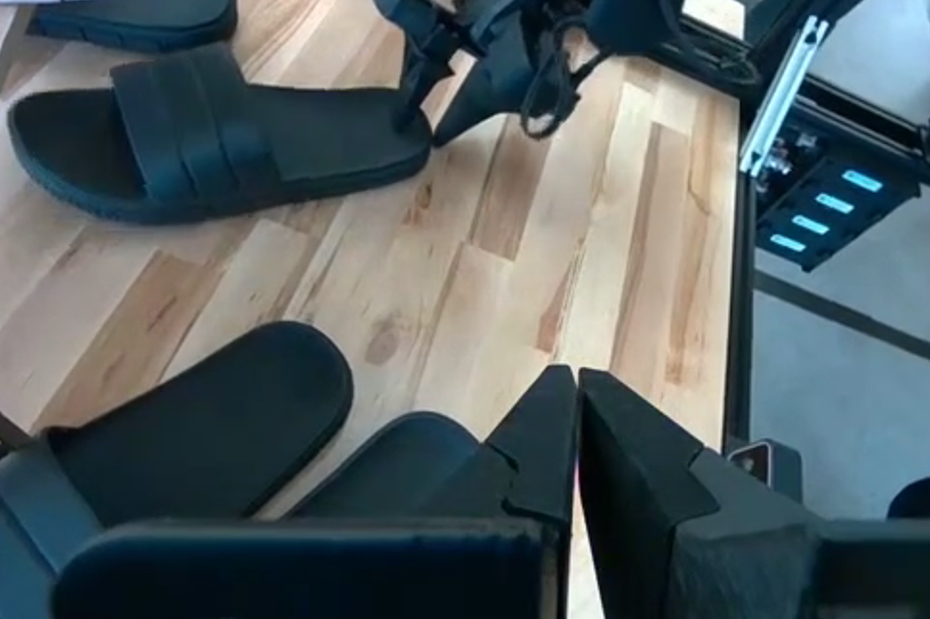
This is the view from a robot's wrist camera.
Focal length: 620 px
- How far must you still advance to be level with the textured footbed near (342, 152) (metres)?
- 0.354 m.
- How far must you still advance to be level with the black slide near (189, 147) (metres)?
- 0.288 m.
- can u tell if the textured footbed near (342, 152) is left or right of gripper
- Left.
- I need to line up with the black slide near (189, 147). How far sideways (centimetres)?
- Left by 21.9 cm.
